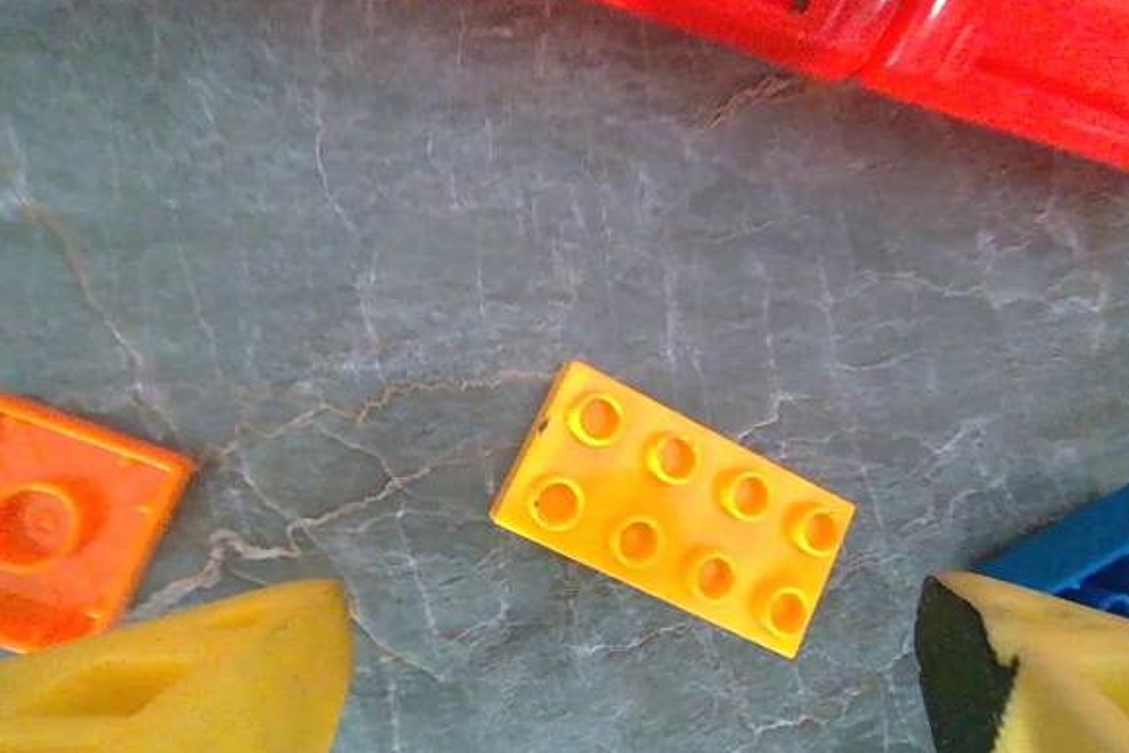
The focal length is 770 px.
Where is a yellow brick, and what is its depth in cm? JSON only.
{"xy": [670, 507], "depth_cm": 14.0}
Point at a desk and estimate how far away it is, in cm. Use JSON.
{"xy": [353, 214], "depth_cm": 13.9}
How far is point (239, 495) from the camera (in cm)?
13.0
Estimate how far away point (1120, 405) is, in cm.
18.2
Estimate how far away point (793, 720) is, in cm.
15.4
